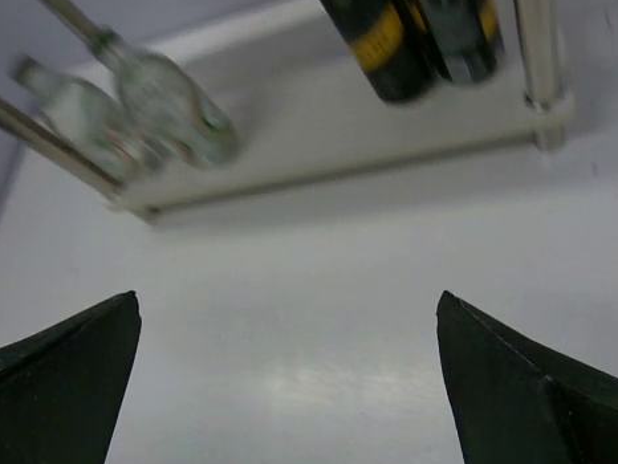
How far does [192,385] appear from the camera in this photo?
52.4 centimetres

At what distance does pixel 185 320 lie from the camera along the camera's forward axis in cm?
56.4

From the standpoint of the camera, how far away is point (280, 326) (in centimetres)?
50.8

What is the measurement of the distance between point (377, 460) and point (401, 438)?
2.7 centimetres

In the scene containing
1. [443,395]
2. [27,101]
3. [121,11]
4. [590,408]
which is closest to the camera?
[590,408]

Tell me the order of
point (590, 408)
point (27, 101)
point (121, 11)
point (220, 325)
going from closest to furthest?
1. point (590, 408)
2. point (220, 325)
3. point (121, 11)
4. point (27, 101)

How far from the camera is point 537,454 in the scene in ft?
0.274

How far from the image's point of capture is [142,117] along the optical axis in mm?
473

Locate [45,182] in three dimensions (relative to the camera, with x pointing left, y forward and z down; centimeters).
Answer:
(41.1, 80.9, -7.7)

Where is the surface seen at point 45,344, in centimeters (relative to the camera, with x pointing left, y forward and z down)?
(5.2, 10.2, 2.2)

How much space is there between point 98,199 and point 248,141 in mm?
298

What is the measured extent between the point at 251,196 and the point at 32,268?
364 millimetres

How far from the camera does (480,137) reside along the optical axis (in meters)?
0.436

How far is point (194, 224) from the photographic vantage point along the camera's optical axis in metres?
0.620

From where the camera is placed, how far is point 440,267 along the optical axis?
461 millimetres

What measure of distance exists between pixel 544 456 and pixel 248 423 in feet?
1.419

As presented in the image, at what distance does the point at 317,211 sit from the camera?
54.7cm

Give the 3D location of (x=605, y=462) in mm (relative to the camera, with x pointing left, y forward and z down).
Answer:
(-37, 65, 29)

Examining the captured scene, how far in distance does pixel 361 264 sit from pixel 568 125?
22.2cm

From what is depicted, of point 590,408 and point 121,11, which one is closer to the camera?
point 590,408

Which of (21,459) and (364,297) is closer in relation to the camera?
(21,459)

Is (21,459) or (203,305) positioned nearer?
(21,459)

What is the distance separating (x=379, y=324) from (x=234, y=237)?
0.667 ft
